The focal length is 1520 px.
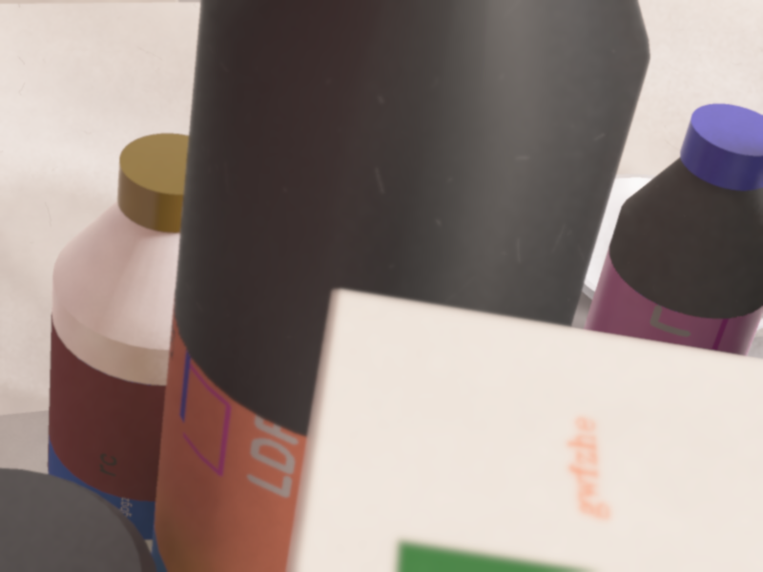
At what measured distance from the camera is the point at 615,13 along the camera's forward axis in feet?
0.906

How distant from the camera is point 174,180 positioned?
0.412m

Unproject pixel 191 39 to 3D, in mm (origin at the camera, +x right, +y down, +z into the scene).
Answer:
(-92, -120, 740)

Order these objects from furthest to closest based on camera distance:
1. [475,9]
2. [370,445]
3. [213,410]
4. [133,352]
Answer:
[133,352]
[213,410]
[475,9]
[370,445]

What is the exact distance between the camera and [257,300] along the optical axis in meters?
0.296

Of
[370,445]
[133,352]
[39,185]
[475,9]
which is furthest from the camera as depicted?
[39,185]

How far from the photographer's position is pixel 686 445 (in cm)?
16.5

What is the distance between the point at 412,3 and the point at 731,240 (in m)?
0.246

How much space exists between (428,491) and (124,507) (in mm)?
318

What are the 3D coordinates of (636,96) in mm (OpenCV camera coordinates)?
(48, -36, 288)

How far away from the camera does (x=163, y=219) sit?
0.412 metres

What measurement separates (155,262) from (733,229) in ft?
0.600

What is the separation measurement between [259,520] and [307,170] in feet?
0.297

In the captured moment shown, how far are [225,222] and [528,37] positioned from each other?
0.071 m

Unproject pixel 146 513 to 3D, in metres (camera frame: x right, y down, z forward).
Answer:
(-0.071, 0.068, 0.458)

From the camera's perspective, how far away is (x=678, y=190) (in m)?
0.483

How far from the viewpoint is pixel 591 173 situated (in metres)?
0.285

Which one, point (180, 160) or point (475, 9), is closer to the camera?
point (475, 9)

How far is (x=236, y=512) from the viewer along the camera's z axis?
0.331 meters

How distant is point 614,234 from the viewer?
0.505m

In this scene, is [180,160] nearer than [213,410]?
No

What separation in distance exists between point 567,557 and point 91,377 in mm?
299
